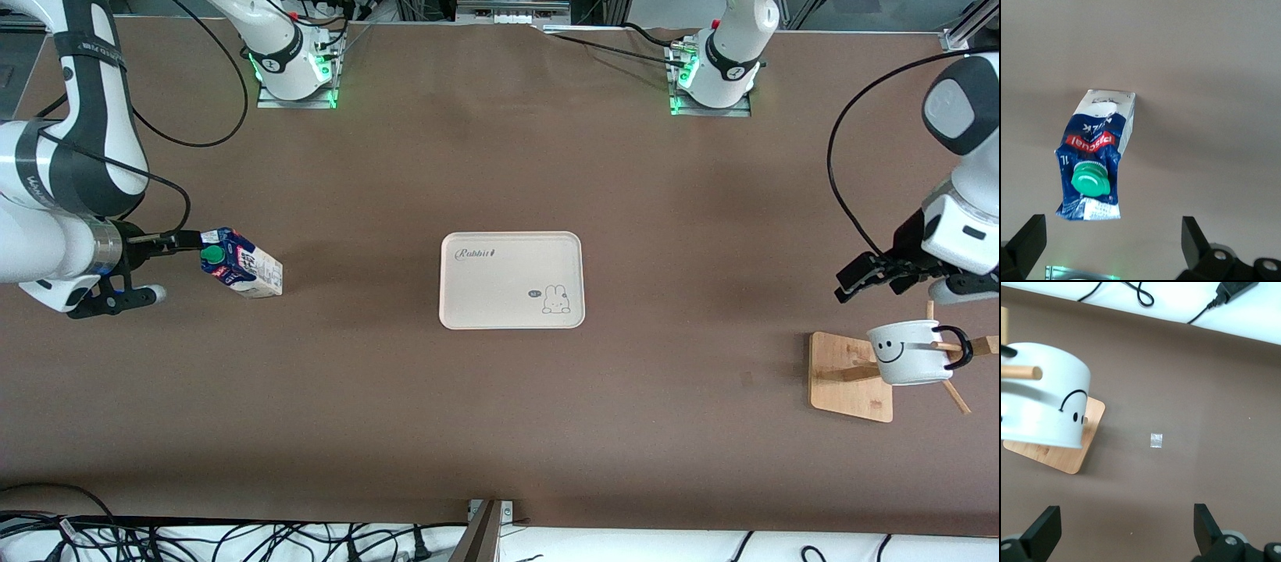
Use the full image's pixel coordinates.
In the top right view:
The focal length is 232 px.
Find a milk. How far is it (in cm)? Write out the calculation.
Position in the image: (1097, 166)
Edge pixels: (1056, 150), (1120, 158)
Size in the image = sqrt((1120 - 1056)**2 + (158 - 150)**2) = 64 px
Physical size ~ 5.6 cm
Distance from the camera = focal length * physical size / size in the image = 232 * 5.6 / 64 = 20.3 cm
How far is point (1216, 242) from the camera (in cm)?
50.5
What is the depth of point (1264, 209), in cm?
45.4
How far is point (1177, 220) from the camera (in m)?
0.479
